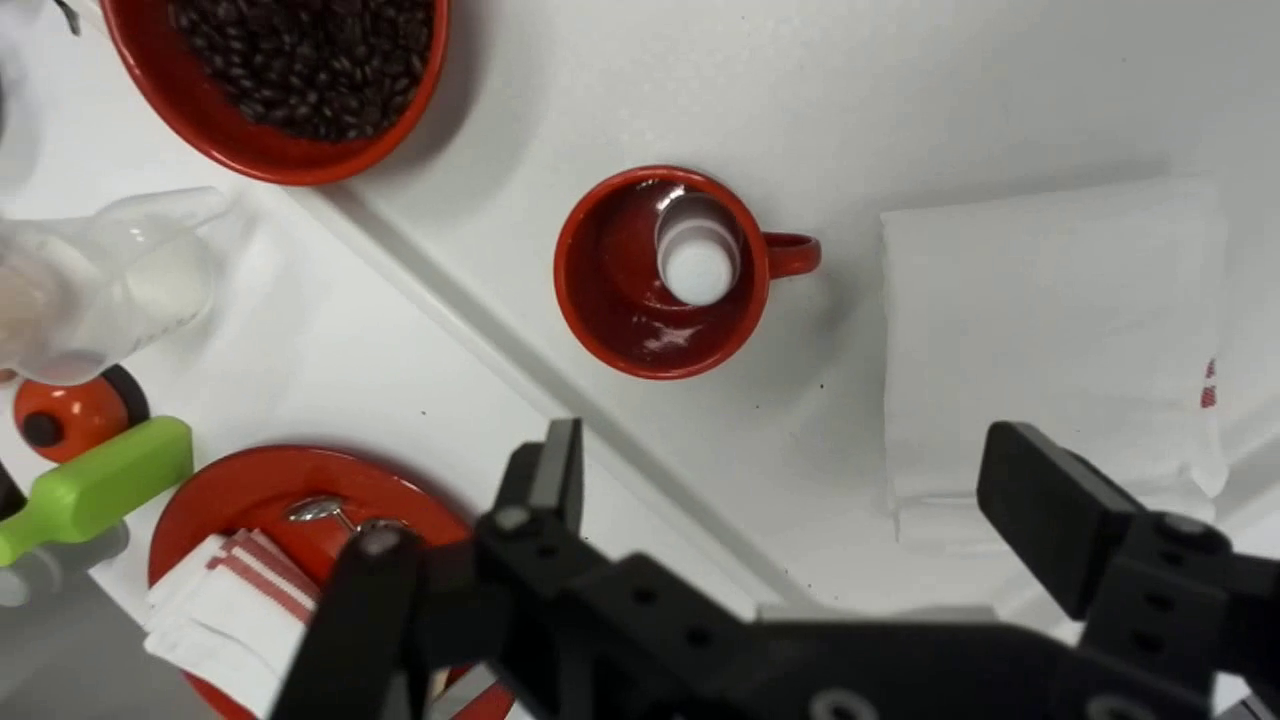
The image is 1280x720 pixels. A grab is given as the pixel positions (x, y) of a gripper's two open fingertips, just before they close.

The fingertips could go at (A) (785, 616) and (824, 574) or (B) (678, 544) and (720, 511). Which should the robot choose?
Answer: B

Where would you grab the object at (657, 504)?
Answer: [[673, 542], [711, 498]]

